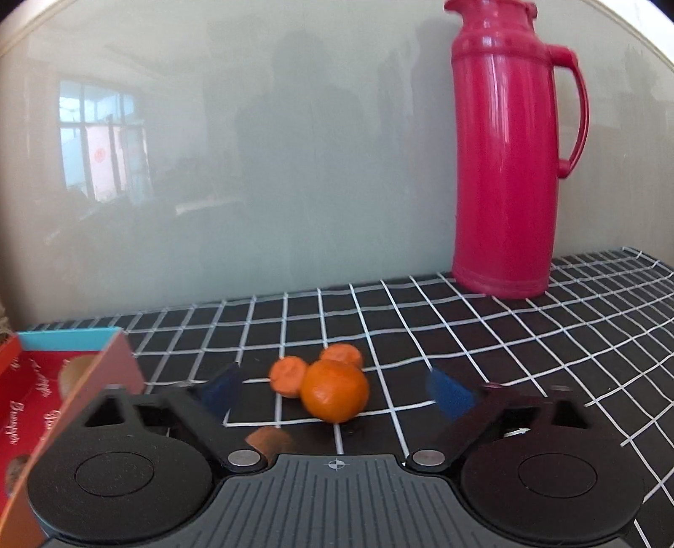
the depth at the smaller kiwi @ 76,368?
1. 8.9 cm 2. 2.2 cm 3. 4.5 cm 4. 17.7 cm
4.
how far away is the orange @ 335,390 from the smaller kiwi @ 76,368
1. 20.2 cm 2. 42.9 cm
1.
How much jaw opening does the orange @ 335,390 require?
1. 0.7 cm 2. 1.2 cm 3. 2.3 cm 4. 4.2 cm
4.
